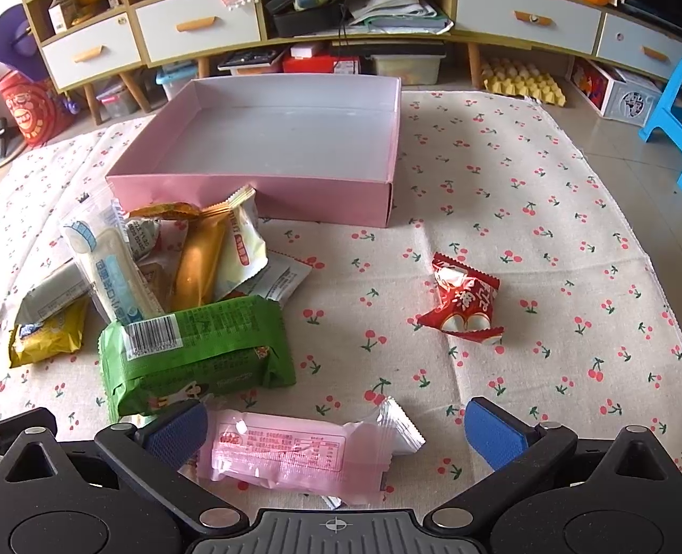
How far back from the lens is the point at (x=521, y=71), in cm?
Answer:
approximately 112.9 cm
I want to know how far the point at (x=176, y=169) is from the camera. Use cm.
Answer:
approximately 36.6 cm
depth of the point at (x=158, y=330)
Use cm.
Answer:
approximately 18.9 cm
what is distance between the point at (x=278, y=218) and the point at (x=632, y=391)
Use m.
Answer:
approximately 0.295 m
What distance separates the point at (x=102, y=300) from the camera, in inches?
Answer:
approximately 8.8 in
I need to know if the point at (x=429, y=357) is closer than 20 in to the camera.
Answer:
yes
